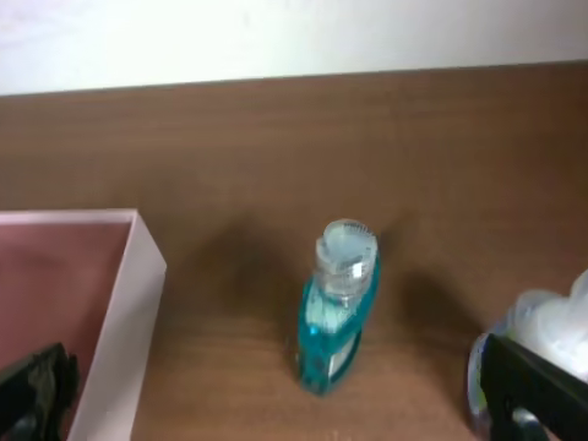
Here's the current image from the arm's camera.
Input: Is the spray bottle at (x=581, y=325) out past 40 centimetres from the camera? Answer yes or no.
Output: No.
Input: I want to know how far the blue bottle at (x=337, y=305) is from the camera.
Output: 23.0 centimetres.
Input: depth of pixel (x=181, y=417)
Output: 32.2 centimetres.
